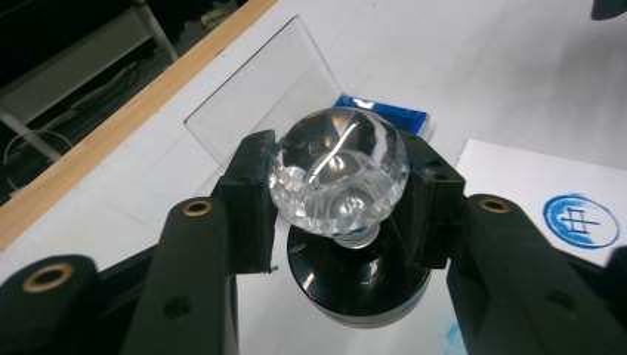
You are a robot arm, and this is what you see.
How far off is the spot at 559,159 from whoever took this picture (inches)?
9.5
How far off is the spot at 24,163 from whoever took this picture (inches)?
55.4
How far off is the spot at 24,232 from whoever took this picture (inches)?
12.0
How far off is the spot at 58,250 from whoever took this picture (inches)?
11.2
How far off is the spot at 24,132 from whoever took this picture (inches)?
52.1
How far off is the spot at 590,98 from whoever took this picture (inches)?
10.7
